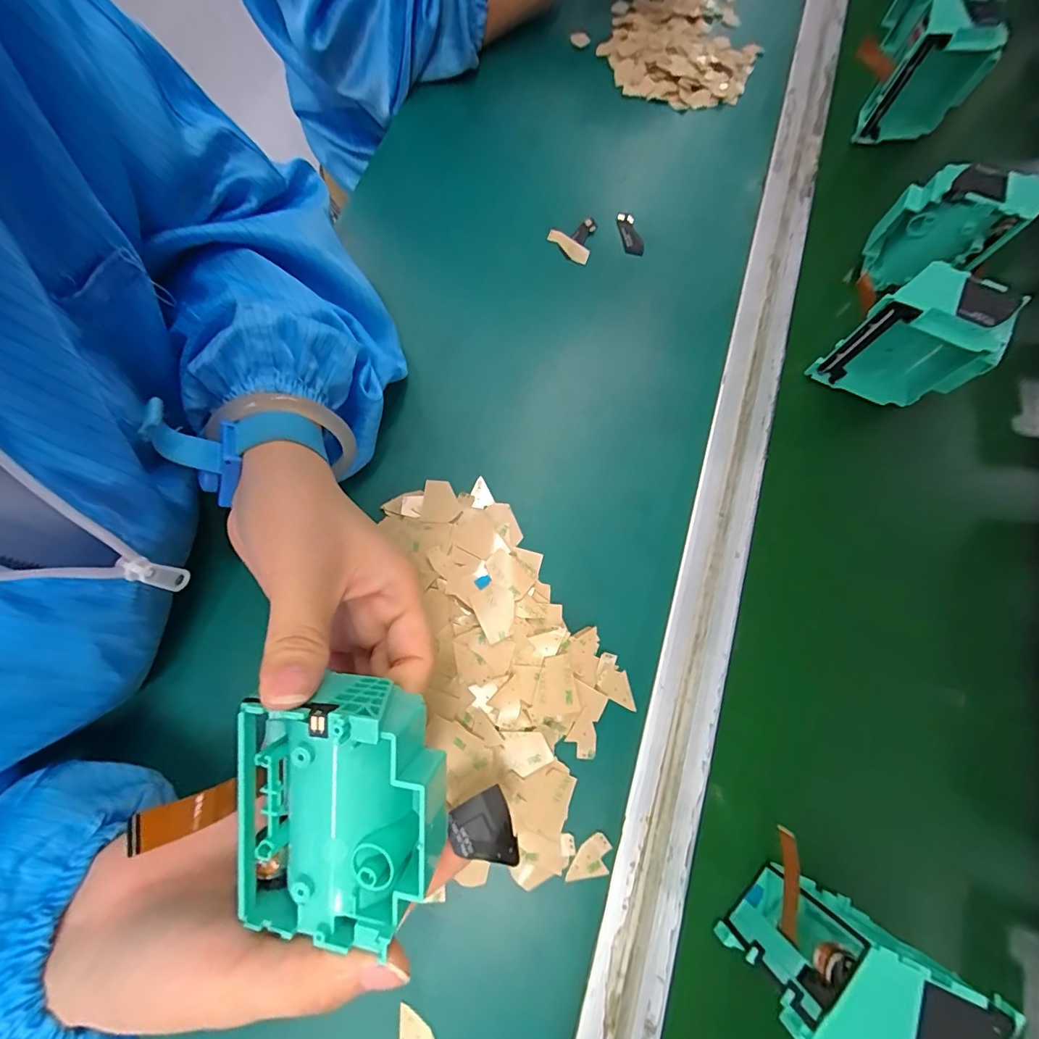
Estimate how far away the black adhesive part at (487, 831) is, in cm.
20.1
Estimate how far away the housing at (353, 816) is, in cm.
16.0
